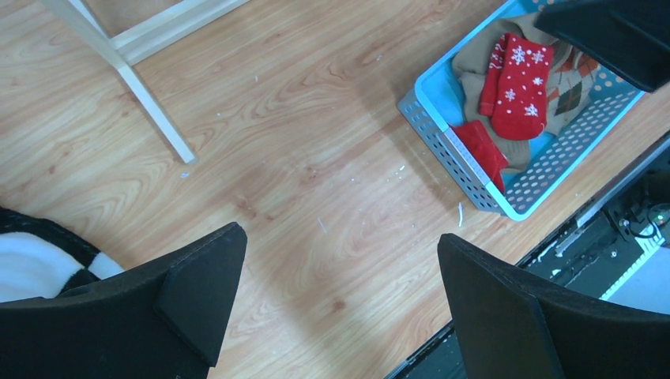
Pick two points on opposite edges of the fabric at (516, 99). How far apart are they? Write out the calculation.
Real span ~ 13.2 cm
Edges: (513, 140), (523, 38)
Span in pixels = sqrt((523 - 513)**2 + (140 - 38)**2) = 102 px
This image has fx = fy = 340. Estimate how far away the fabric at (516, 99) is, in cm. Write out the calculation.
Distance = focal length * real span / span in pixels = 340 * 13.2 / 102 = 44.0 cm
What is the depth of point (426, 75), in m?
0.380
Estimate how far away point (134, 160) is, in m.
0.388
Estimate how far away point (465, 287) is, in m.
0.116
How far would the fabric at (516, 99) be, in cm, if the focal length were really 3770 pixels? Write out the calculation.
Distance = focal length * real span / span in pixels = 3770 * 13.2 / 102 = 487.9 cm
